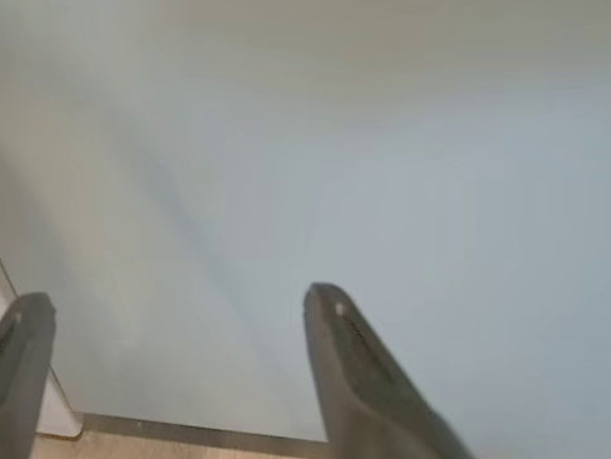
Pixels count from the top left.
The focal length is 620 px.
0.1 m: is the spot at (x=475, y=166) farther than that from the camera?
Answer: Yes.
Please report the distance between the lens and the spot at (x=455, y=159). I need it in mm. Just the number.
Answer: 214
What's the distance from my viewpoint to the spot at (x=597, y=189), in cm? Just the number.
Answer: 22
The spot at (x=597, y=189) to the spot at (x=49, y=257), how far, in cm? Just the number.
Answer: 22
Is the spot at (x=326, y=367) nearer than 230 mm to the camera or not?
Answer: Yes.
